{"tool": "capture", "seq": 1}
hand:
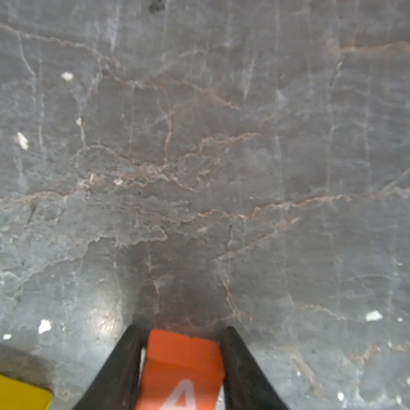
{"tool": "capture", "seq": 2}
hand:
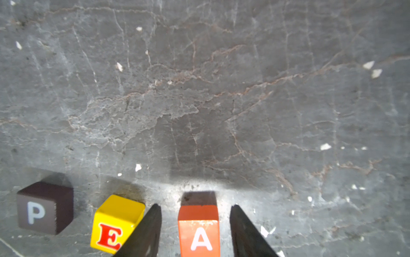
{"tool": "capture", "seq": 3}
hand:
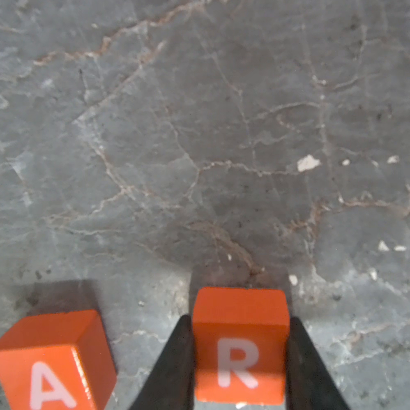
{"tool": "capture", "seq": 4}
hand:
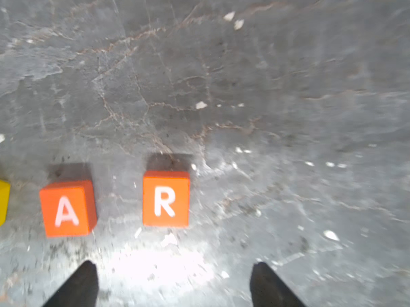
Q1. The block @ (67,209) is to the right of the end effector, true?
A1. No.

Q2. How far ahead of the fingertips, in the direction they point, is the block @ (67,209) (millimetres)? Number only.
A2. 47

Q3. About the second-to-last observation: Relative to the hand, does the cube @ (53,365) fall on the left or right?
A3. left

